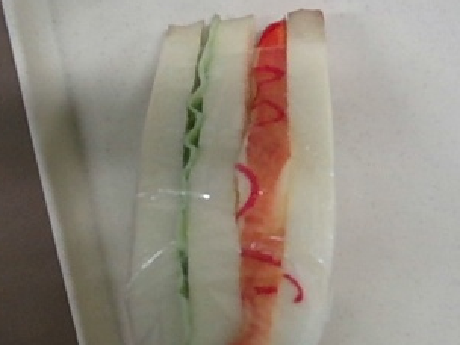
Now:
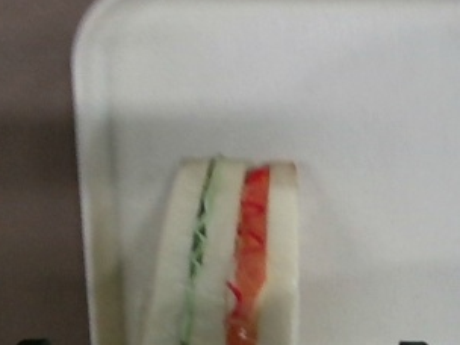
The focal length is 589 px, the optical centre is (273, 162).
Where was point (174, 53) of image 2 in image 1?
out of view
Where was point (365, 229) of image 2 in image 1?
[393, 92]
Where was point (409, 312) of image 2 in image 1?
out of view
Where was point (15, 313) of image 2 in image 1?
out of view
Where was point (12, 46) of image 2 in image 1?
out of view
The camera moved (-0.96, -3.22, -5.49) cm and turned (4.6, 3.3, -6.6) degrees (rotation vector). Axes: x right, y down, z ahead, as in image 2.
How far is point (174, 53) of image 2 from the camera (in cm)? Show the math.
In image 1: out of view, so can't triangulate
Estimated depth ≈ 23.7 cm
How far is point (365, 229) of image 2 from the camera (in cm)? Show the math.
In image 1: (393, 92)
Lens distortion: small
Corrected for the turn = (393, 92) rotated by (-4.6, -3.3, 6.6) degrees = (362, 152)
Parallax in y = 152 - 229 = -77 px
Pixels from centre = 152 - 162 = -10 px
Depth = (focal length * move down - pixels from centre * move ahead) / parallax = (589 * (-3.22) - (-10) * (-5.49)) / (-77) = (-1896.58 - 54.9) / (-77) = -1951.48 / (-77) = 25.3 cm
